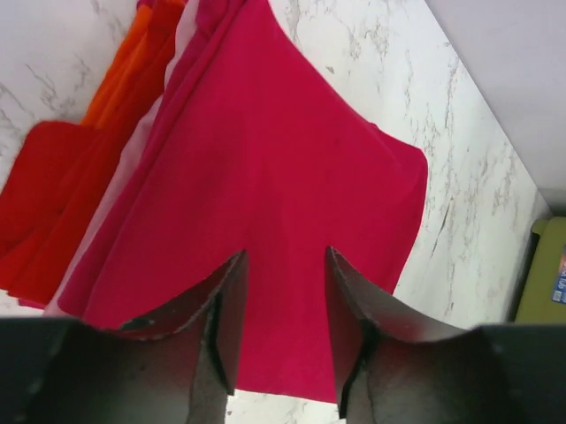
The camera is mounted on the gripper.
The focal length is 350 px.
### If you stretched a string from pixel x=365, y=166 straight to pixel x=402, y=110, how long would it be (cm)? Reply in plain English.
Estimated: 21 centimetres.

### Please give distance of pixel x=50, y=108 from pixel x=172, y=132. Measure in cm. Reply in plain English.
~11 centimetres

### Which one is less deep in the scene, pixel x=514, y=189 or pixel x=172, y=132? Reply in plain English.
Should be pixel x=172, y=132.

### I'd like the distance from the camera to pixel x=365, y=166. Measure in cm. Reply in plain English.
The camera is 26 centimetres from pixel x=365, y=166.

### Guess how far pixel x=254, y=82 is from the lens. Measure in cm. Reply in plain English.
About 19 centimetres from the camera.

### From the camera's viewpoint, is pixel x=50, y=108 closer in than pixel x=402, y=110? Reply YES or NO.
YES

